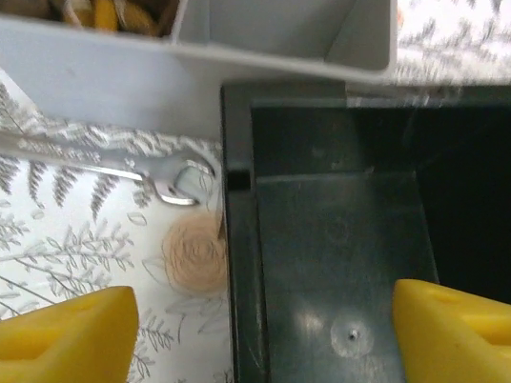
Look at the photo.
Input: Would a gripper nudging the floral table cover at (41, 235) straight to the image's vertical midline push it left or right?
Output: right
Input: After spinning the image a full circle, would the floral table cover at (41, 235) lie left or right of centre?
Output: left
